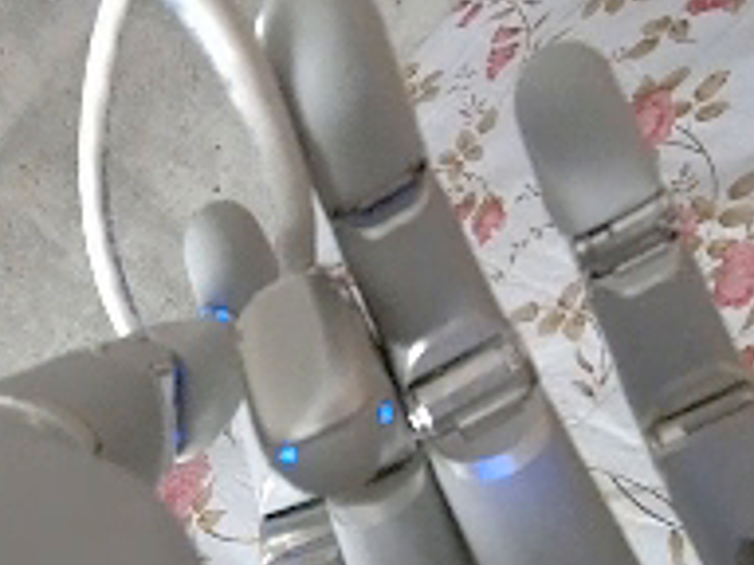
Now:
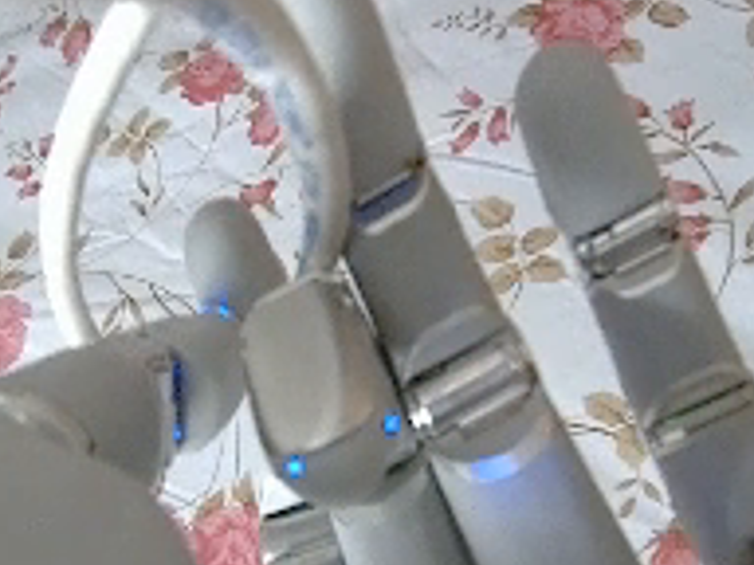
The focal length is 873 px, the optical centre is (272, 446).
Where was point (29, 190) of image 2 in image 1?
hidden
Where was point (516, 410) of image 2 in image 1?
moved
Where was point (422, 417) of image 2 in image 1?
moved
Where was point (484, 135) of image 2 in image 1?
out of view
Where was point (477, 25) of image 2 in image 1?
out of view
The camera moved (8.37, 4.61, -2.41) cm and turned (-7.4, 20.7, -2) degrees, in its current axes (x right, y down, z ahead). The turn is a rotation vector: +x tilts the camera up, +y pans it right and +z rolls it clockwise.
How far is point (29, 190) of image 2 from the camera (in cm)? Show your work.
Match in image 1: hidden, so can't triangulate
Estimated depth ≈ 63.7 cm
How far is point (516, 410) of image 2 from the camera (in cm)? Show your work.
Match in image 1: it moved, so can't triangulate
Estimated depth ≈ 11.3 cm
